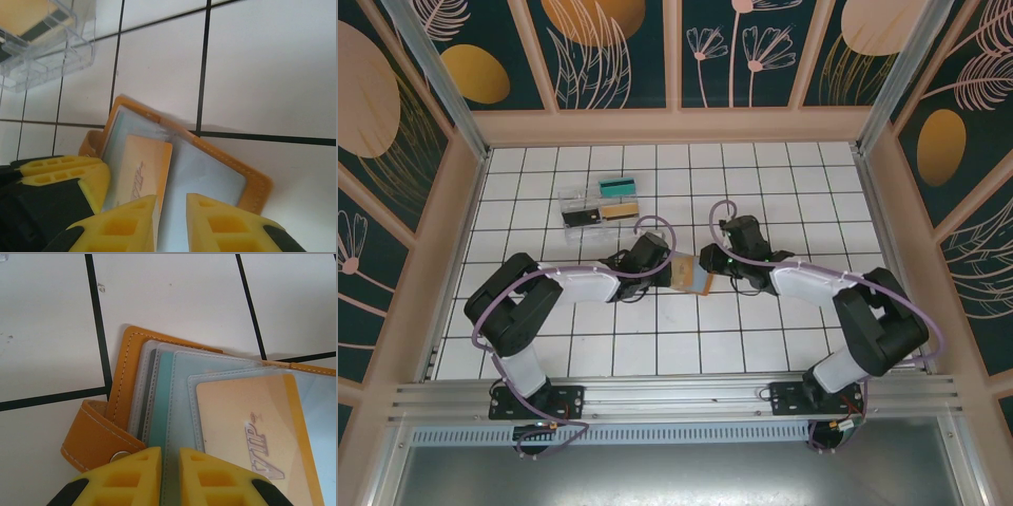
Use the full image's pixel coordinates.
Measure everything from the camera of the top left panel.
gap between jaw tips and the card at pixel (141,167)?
I'd put it at 0.069 m.

